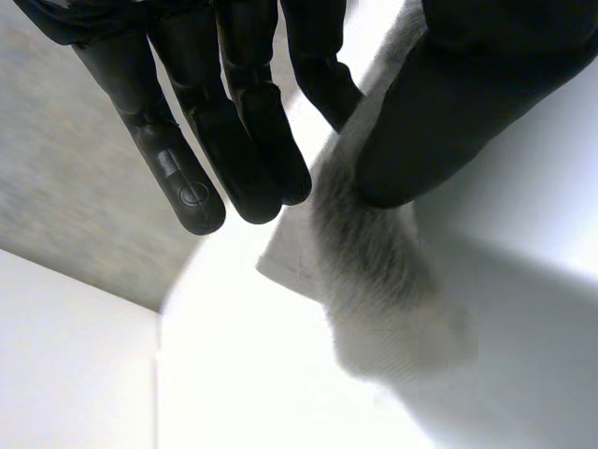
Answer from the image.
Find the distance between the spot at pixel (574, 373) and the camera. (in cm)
Close to 15.7 centimetres.
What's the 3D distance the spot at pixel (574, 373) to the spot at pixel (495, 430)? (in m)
I get 0.043 metres.
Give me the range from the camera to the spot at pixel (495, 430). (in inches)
I'd say 6.7 inches.
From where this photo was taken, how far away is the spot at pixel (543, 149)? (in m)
Estimated at 0.223 metres.
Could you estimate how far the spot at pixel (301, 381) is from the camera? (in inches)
Around 11.4 inches.
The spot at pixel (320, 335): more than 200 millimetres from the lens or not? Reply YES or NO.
YES
